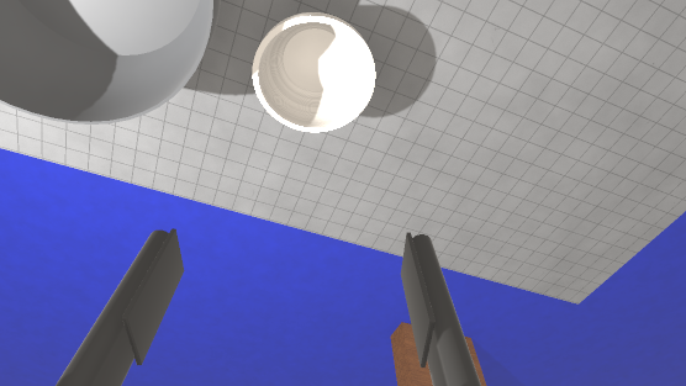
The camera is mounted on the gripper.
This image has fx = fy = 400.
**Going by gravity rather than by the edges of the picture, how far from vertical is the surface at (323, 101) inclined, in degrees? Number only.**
34

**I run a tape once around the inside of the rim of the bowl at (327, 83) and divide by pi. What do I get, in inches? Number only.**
3.5

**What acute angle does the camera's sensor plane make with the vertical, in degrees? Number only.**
51

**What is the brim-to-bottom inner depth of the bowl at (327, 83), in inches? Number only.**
1.6

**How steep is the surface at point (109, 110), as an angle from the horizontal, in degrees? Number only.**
87

